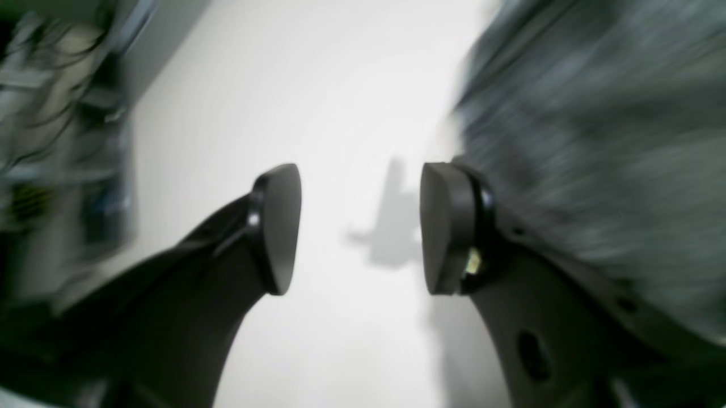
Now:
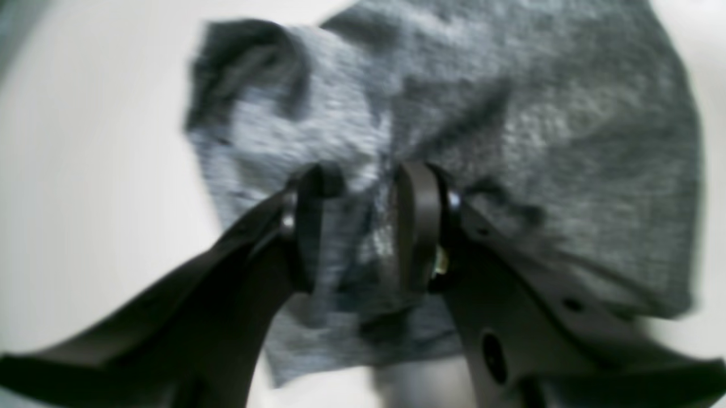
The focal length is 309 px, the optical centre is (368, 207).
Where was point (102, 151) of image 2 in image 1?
[284, 122]
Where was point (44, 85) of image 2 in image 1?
[230, 75]
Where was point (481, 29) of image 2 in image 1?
out of view
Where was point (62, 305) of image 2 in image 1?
hidden
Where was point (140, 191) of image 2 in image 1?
[323, 152]
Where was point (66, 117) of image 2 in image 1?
[250, 98]
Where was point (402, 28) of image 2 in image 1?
out of view
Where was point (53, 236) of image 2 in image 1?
[228, 199]
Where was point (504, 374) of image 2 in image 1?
on the gripper
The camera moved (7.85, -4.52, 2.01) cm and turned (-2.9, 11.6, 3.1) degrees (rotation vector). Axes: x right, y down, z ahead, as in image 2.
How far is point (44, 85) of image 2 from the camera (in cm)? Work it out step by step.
Same point in image 1: (230, 75)
Lens distortion: too large to triangulate
Depth by eye ≈ 30.6 cm
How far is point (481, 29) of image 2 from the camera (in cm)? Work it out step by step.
Same point in image 1: out of view, so can't triangulate
Depth by eye ≈ 12.4 cm
